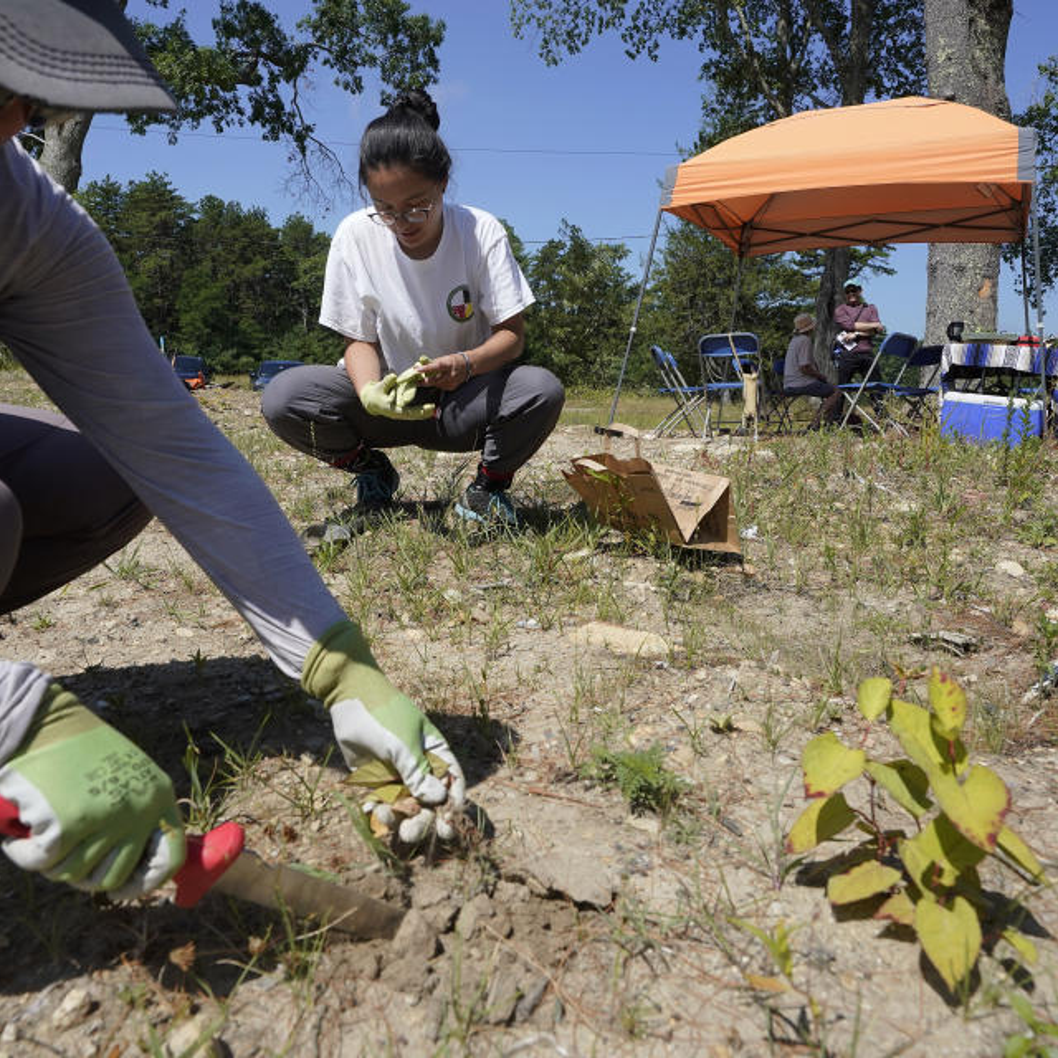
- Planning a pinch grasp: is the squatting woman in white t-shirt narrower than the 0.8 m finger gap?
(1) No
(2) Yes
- (2) Yes
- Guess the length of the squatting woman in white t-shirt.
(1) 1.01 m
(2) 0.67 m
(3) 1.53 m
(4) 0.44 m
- (1) 1.01 m
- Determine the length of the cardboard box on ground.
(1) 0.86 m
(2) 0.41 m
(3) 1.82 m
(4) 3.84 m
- (2) 0.41 m
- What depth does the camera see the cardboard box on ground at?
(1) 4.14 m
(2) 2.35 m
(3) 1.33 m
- (2) 2.35 m
